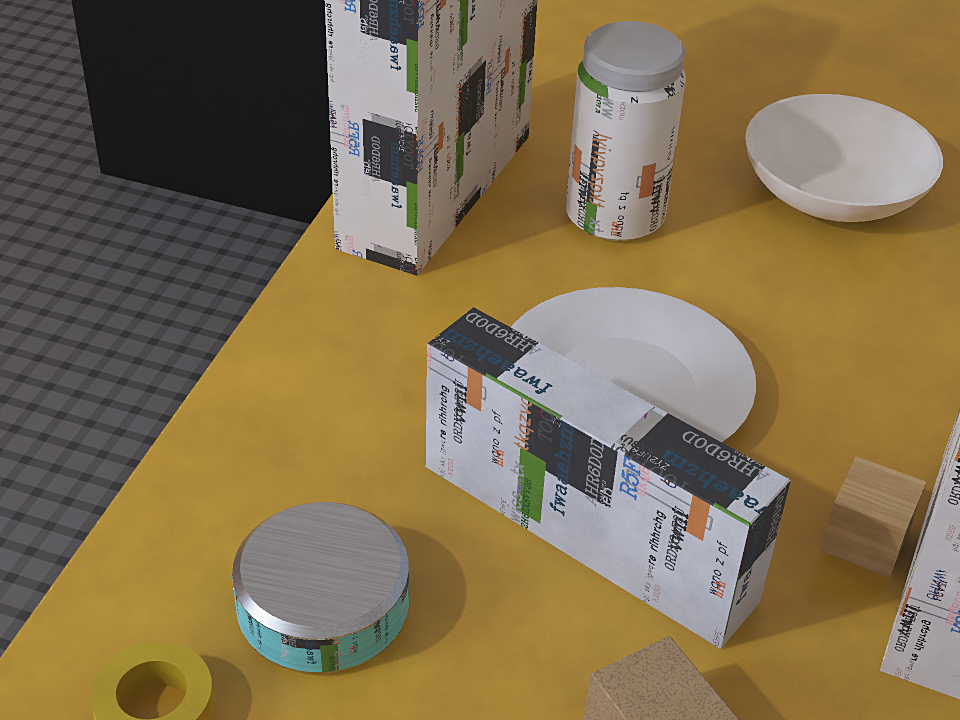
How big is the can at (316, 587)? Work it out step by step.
Physical size: about 8.3 cm
Opposite edges: (233, 587), (408, 587)
Size in the image = 408 - 233 = 175 px
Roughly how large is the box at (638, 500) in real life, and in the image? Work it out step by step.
Physical size: about 19.5 cm
Opposite edges: (427, 385), (767, 570)
Size in the image = sqrt((767 - 427)^2 + (570 - 385)^2) = 387 px
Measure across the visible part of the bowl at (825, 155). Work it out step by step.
Physical size: about 12.8 cm
Opposite edges: (746, 144), (940, 172)
Size in the image = sqrt((940 - 746)^2 + (172 - 144)^2) = 196 px
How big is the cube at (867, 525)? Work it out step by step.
Physical size: about 5.2 cm
Opposite edges: (854, 563), (889, 468)
Size in the image = sqrt((889 - 854)^2 + (563 - 468)^2) = 101 px
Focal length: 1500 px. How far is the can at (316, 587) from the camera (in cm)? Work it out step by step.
Distance = focal length * physical size / size in the image = 1500 * 8.3 / 175 = 71.1 cm
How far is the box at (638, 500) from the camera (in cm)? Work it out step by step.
Distance = focal length * physical size / size in the image = 1500 * 19.5 / 387 = 75.6 cm
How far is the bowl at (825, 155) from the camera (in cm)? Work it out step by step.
Distance = focal length * physical size / size in the image = 1500 * 12.8 / 196 = 98.0 cm
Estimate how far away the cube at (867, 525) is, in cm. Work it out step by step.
Distance = focal length * physical size / size in the image = 1500 * 5.2 / 101 = 77.2 cm
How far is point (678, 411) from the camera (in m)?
0.850
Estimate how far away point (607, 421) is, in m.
0.717
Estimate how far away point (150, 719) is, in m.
0.671
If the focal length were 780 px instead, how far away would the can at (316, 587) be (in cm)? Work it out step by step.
Distance = focal length * physical size / size in the image = 780 * 8.3 / 175 = 37.0 cm
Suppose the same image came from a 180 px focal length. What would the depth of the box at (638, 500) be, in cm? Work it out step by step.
Distance = focal length * physical size / size in the image = 180 * 19.5 / 387 = 9.1 cm
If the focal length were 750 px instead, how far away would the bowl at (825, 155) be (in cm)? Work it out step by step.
Distance = focal length * physical size / size in the image = 750 * 12.8 / 196 = 49.0 cm
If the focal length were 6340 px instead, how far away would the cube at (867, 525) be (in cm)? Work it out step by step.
Distance = focal length * physical size / size in the image = 6340 * 5.2 / 101 = 326.4 cm
